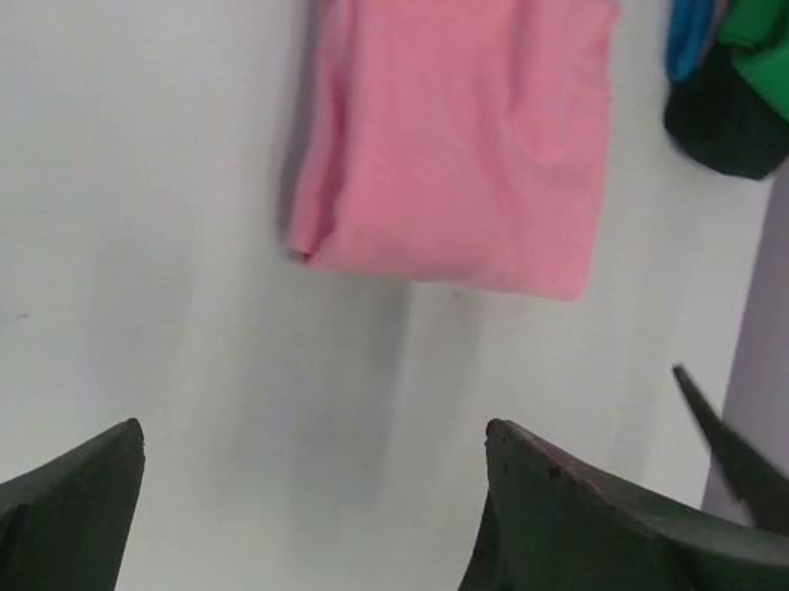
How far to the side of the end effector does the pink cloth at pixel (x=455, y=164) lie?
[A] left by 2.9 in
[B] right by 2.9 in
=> B
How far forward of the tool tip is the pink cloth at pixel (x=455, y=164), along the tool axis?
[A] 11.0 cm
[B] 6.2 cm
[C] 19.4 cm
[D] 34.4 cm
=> C
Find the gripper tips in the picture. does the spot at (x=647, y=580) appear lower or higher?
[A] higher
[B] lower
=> B
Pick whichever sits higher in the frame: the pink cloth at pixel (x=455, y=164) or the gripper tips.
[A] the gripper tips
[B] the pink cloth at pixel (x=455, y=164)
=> B
